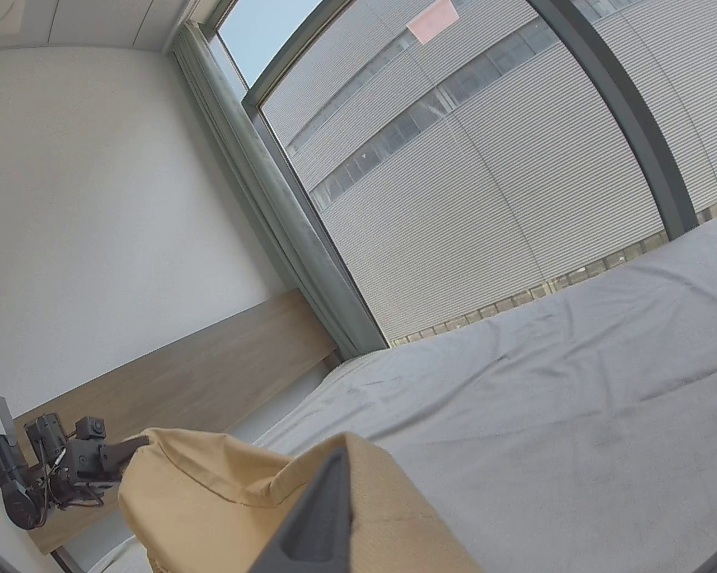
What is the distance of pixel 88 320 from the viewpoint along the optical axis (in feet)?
2.697

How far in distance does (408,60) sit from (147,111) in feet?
4.826

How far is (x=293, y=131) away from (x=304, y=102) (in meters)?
0.173

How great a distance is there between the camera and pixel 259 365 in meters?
1.183

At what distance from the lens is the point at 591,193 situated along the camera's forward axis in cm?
88.3

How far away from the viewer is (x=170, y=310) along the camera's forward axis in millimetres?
1081

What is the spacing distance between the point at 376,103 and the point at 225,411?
1473 millimetres

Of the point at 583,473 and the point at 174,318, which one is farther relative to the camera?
the point at 174,318

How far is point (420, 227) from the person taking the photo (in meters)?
1.286

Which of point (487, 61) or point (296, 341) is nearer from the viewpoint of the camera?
point (487, 61)

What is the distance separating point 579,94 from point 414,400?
122.9cm

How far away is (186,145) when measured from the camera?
4.732 ft

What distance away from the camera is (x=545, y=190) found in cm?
97.3

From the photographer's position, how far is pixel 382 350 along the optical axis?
4.605ft

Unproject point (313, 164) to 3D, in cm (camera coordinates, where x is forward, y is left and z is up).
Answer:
(150.0, 24.2, 66.2)

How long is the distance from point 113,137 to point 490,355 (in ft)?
6.304

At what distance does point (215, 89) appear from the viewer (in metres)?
1.390

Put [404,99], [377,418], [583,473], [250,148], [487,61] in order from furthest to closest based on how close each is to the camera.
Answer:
[250,148] > [404,99] > [487,61] > [377,418] > [583,473]

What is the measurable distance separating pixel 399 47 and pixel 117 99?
5.113 ft

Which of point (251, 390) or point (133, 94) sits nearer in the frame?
point (251, 390)

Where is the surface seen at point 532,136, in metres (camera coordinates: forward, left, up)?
(0.943, -0.667, 0.579)

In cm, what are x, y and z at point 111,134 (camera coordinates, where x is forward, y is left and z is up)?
(111.0, 127.4, 80.3)

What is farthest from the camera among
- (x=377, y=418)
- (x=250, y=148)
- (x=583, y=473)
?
(x=250, y=148)
